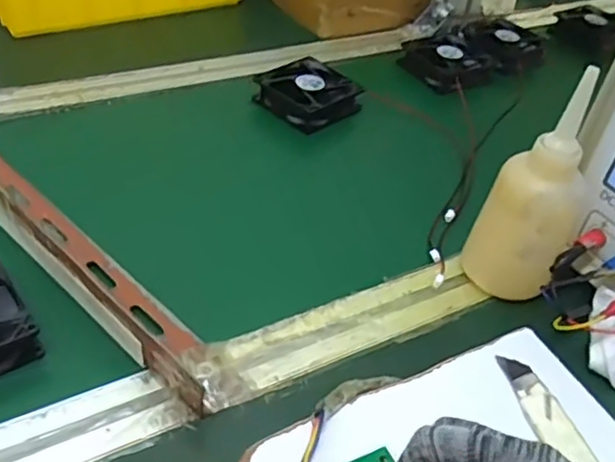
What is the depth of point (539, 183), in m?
0.396
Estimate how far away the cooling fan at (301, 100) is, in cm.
62.4
